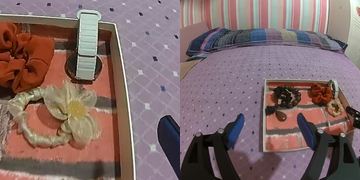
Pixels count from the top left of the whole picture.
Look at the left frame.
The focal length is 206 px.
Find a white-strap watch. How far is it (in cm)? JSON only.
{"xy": [86, 52], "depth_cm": 22.2}
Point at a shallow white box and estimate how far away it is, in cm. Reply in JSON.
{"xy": [124, 102], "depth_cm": 19.6}
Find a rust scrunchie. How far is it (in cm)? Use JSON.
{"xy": [14, 61], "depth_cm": 20.1}
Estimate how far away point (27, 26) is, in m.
0.276
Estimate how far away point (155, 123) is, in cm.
20.8
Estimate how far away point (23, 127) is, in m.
0.182
